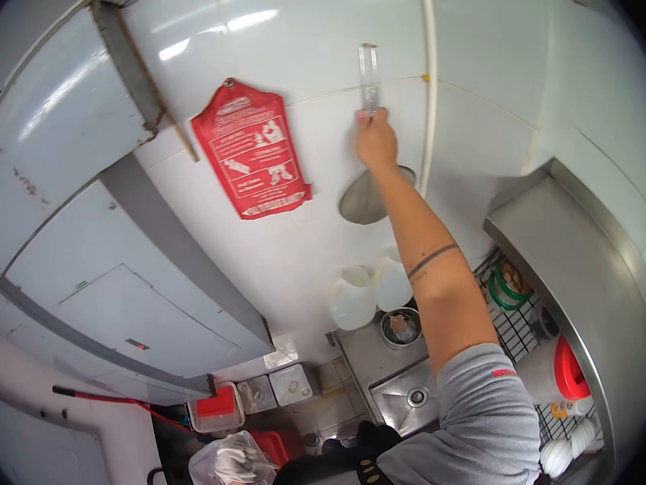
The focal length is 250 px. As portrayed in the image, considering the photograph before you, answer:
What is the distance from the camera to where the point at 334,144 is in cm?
48.1

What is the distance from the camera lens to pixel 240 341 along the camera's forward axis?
653mm

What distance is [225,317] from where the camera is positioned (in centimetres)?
55.0

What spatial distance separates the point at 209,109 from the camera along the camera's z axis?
0.323 metres

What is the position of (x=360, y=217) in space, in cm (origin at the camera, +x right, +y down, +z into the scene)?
(9.7, -6.3, 62.9)

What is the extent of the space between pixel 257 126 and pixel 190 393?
1.237 meters

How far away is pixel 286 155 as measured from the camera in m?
0.422

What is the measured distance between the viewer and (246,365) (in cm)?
142.9

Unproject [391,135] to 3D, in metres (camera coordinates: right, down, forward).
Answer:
(0.130, -0.200, 0.425)

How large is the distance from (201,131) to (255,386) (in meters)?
1.564

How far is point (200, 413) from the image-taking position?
3.983 feet

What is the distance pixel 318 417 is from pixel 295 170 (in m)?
1.788

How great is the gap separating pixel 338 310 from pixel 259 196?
1.800 feet

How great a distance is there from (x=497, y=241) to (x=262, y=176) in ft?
1.480

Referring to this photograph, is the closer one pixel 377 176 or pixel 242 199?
pixel 377 176

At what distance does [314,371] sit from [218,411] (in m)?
0.799

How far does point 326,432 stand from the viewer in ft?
4.666

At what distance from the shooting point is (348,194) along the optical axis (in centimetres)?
57.4

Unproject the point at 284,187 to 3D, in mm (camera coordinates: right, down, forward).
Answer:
(-73, -105, 466)
